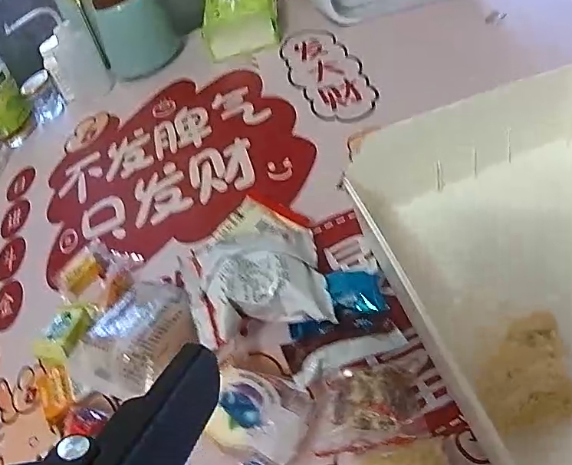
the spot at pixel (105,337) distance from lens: 32.2 cm.
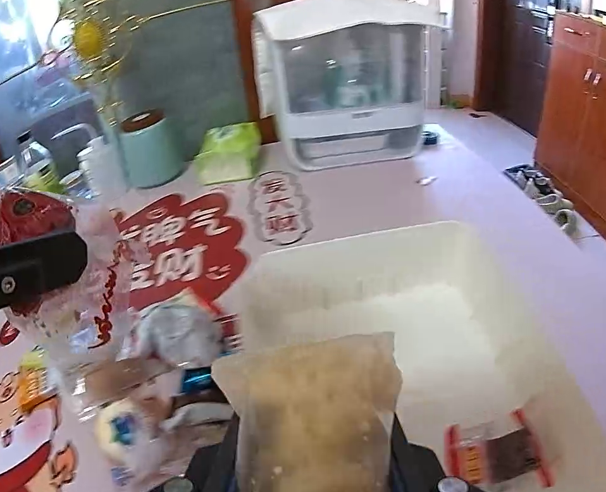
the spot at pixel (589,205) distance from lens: 163.1 cm.
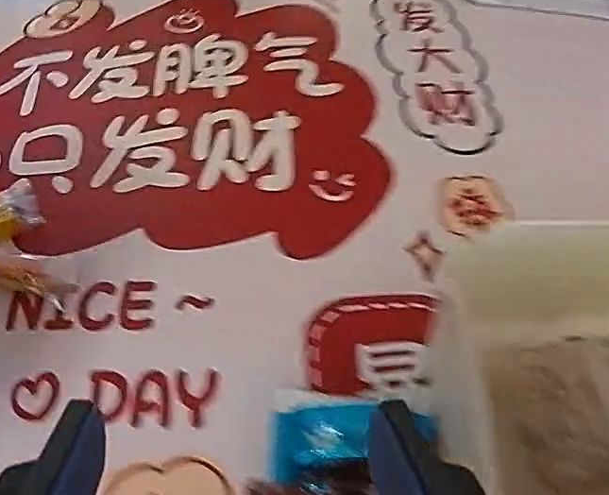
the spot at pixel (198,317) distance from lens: 31.4 cm.
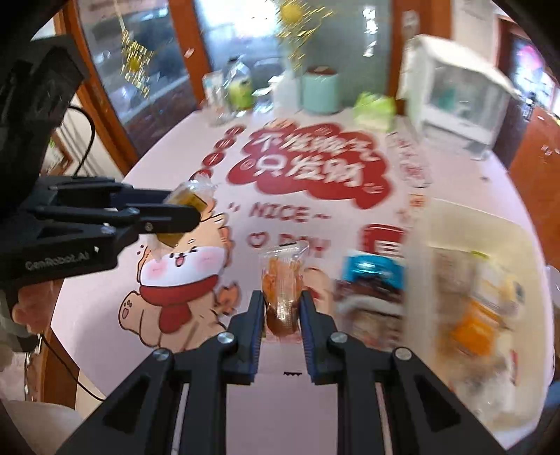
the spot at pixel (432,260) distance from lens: 22.3 cm.
